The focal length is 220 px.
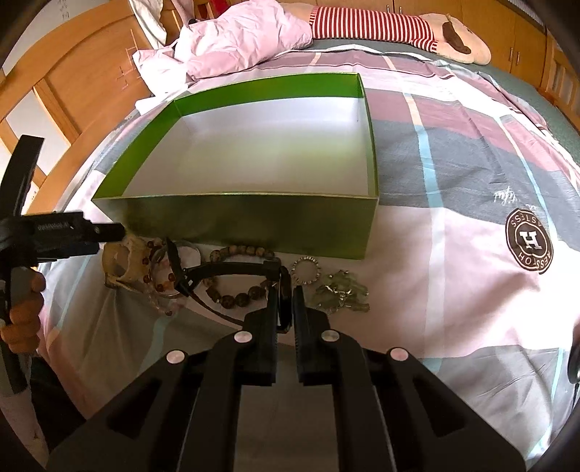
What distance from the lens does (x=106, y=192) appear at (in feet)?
0.63

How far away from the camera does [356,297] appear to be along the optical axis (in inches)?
5.92

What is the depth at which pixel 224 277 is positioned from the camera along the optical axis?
0.18 m

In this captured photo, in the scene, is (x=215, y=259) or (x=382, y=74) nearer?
(x=215, y=259)

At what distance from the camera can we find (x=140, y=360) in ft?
0.48

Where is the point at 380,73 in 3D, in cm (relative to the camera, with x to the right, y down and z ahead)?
(20.4, -35.4, 35.7)

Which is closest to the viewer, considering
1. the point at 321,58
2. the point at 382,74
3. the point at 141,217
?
the point at 141,217

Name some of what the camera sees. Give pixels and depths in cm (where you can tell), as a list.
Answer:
- brown bead bracelet (238,299)
- green box (236,217): 14.8 cm
- cream watch (123,261): 20.6 cm
- crumpled pink quilt (236,43)
- small silver ring bracelet (307,271)
- red bead bracelet (159,286)

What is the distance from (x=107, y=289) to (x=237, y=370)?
0.779 ft

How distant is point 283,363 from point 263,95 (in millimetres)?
297

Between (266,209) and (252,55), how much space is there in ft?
1.94

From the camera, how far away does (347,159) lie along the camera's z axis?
0.729ft

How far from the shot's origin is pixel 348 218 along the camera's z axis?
0.12 meters

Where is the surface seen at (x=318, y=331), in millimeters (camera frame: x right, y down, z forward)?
(12, 37, 81)

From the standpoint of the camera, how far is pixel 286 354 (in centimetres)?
13.9

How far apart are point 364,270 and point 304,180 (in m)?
0.11

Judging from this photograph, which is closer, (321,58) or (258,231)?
(258,231)

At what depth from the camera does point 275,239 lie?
0.16 m
